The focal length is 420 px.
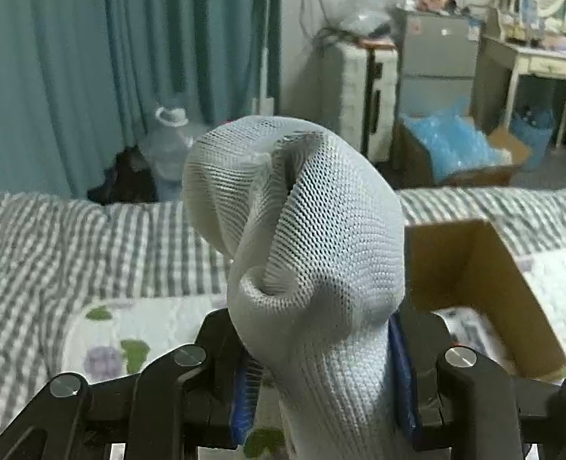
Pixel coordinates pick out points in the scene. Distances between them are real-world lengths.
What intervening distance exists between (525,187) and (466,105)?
1.731 ft

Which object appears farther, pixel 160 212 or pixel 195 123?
pixel 195 123

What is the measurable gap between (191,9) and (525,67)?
1.768m

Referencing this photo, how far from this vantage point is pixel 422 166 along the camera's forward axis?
5.447ft

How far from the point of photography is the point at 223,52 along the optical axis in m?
2.094

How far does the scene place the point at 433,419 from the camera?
7.0cm

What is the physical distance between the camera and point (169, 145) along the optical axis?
1.614m

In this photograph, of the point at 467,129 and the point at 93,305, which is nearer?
the point at 93,305

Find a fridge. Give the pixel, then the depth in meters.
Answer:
[440, 71], 1.768 meters

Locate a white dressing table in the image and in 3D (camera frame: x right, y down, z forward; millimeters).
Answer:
[555, 71], at (1412, -789, 1714)

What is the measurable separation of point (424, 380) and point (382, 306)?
0.018 meters

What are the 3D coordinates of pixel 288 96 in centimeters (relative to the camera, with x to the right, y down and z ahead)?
(2.2, -72.8, 220.5)

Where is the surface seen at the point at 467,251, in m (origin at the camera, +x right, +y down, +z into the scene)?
(0.197, 0.027, 0.418)

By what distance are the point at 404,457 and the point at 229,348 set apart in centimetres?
4.6

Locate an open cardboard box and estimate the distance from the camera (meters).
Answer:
(481, 281), 0.402 meters

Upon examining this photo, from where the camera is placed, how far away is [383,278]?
8.6 cm

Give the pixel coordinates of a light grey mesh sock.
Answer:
(318, 260)

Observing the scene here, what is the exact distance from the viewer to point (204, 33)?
6.599 feet

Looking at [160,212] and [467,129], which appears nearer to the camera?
[160,212]

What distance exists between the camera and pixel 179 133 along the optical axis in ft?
5.277

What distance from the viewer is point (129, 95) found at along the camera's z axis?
6.929ft
